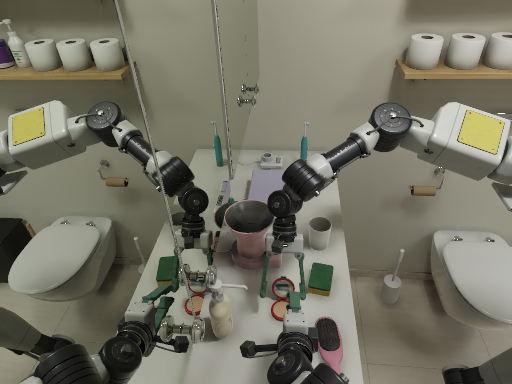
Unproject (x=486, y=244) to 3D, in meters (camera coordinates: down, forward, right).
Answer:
(0.254, 1.742, 1.114)

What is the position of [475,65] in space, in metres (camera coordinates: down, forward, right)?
(-0.447, 1.274, 0.776)

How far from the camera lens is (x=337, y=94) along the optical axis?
4.949 feet

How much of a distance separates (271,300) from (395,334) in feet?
3.818

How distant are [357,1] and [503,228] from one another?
138.5 cm

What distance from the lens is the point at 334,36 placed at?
137.0 centimetres

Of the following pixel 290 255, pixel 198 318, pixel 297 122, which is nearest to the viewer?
pixel 198 318

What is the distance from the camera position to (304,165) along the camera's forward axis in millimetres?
894

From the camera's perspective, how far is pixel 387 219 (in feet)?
6.232

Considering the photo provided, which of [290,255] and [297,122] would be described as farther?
[297,122]

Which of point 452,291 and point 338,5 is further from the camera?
point 452,291

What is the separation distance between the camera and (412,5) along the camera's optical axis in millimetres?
1281

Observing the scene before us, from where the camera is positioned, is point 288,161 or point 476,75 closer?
point 476,75

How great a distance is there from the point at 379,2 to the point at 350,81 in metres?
0.296

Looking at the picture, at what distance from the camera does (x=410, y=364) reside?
1.760 meters

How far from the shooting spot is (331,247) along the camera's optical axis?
47.31 inches

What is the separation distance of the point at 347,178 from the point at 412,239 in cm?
56.0

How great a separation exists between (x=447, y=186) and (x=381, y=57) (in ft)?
2.428

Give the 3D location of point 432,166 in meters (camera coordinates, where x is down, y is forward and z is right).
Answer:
(-0.119, 1.676, 0.821)

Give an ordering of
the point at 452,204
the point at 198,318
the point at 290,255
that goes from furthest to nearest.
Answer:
the point at 452,204
the point at 290,255
the point at 198,318

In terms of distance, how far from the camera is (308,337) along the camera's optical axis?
0.674 metres

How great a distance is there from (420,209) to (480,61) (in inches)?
29.92

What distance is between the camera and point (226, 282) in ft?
3.626
